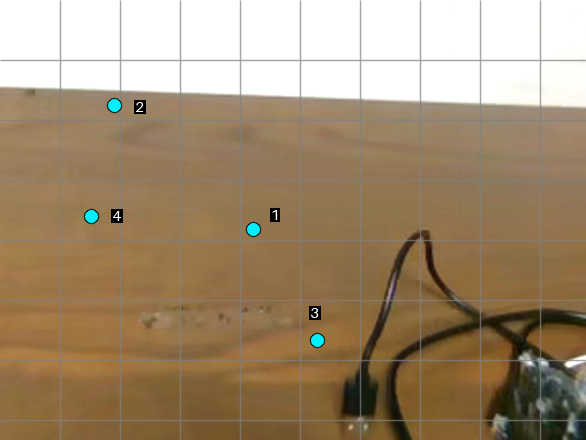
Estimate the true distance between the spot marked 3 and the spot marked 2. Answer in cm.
30.9 cm
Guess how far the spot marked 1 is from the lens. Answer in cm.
44.0 cm
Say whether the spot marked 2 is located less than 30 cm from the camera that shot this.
no
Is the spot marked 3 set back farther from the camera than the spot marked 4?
no
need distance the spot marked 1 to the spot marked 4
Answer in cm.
10.7 cm
